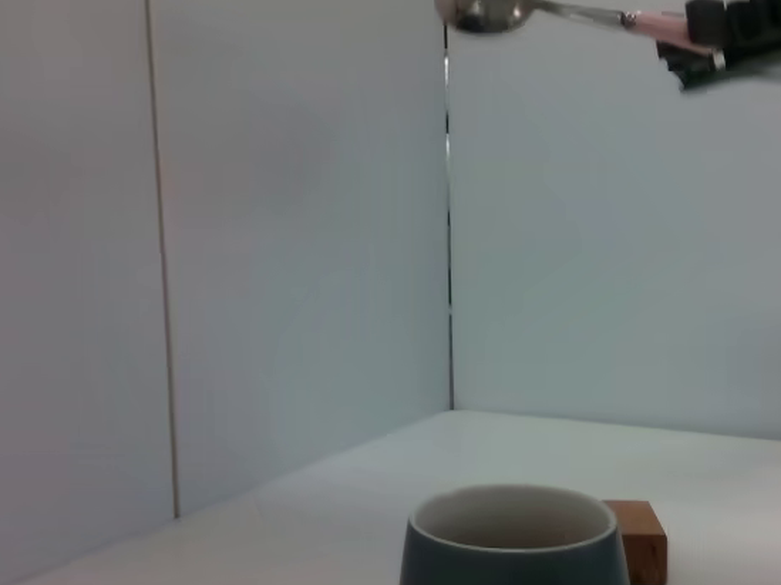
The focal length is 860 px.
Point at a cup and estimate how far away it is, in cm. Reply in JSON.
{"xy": [515, 580], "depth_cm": 29.3}
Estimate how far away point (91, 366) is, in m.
0.55
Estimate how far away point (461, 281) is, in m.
0.93
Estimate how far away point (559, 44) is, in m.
0.84
